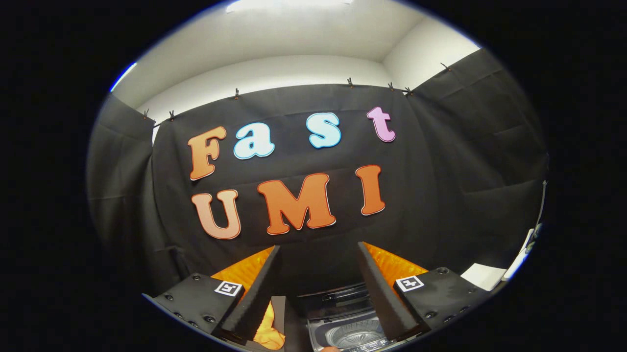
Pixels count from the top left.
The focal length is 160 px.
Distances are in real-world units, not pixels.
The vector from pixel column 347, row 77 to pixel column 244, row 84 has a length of 98.1 cm.
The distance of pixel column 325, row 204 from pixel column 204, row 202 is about 72.0 cm.
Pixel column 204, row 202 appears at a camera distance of 78.6 cm.
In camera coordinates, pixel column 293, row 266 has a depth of 79.1 cm.
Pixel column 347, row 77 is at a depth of 124.5 cm.
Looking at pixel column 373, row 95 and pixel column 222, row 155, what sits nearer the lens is pixel column 222, row 155.
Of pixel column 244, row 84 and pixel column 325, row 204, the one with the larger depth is pixel column 244, row 84.
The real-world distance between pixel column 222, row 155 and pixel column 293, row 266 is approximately 86.5 cm.
